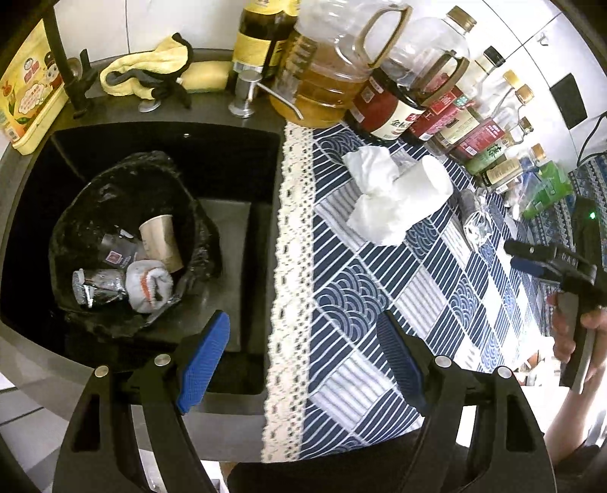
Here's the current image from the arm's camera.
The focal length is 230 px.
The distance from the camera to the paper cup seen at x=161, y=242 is 0.294 m.
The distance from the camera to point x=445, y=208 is 0.343 m.
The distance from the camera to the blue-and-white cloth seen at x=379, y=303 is 0.253 m.
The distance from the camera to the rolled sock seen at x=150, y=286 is 0.256 m.
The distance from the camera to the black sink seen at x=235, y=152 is 0.299 m.
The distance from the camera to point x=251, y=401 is 0.185 m.
